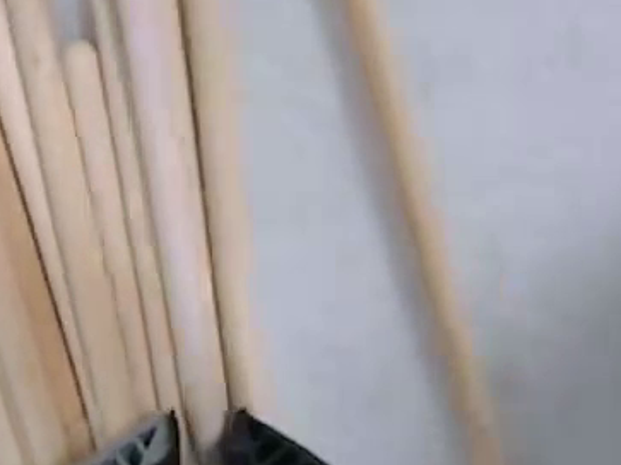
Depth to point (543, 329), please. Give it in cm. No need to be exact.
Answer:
14 centimeters
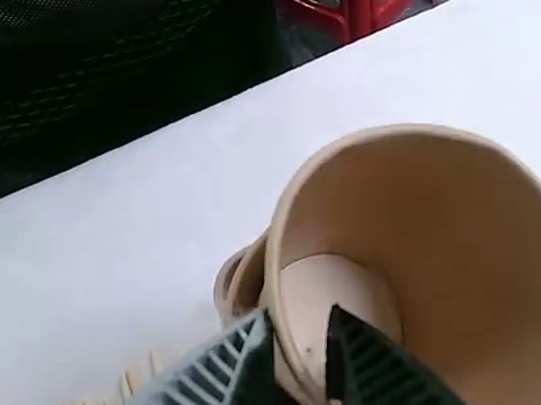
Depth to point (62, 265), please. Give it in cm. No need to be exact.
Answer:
39 centimeters
